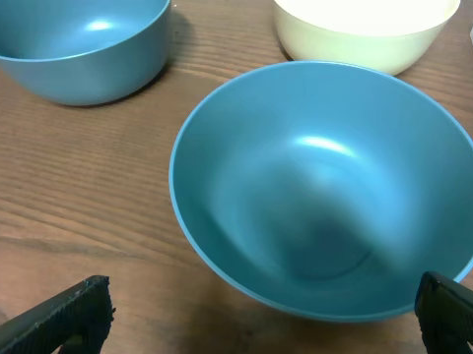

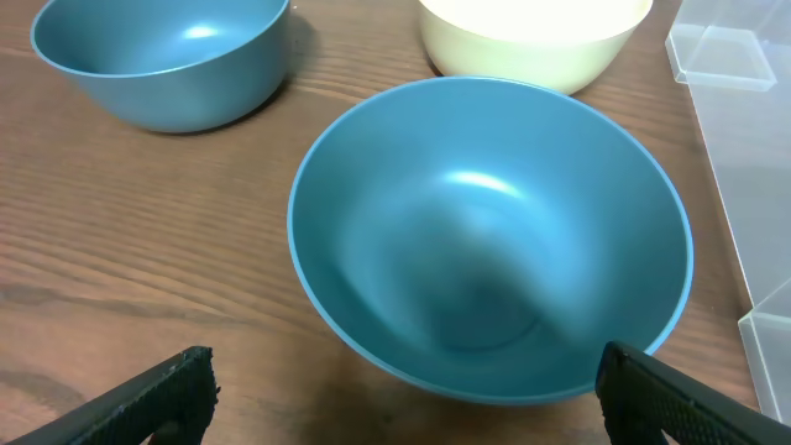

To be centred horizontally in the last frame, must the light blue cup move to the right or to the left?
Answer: right
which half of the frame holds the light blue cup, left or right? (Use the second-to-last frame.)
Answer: right
